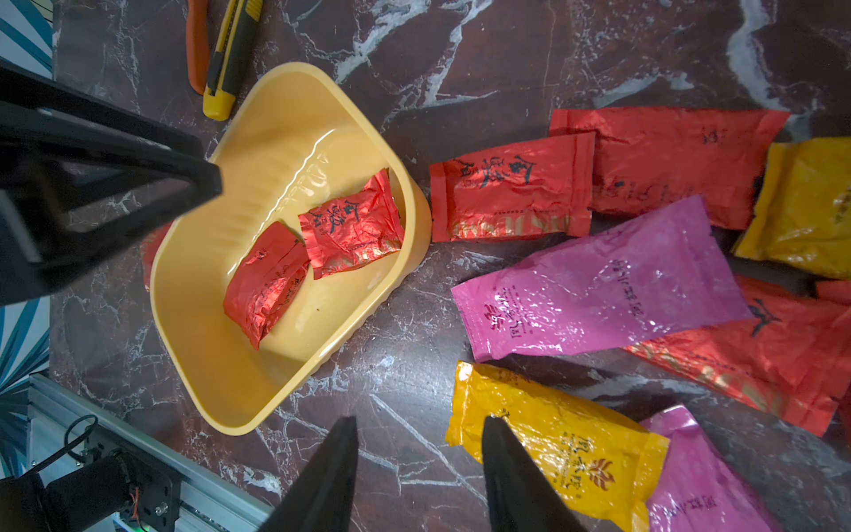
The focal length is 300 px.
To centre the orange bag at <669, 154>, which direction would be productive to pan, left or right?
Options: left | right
right
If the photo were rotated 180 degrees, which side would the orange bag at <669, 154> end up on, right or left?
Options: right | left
left
